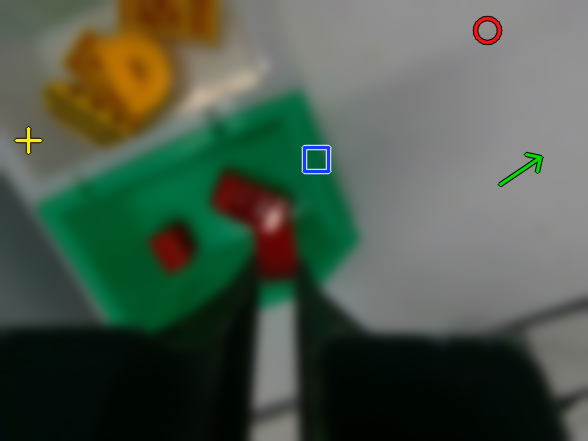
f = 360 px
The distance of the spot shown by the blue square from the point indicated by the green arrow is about 7.7 inches.
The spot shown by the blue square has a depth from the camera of 9.6 inches.
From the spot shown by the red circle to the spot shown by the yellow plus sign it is 12.4 inches.
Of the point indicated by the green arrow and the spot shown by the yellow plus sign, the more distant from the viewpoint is the point indicated by the green arrow.
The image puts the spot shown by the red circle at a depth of 10.3 inches.
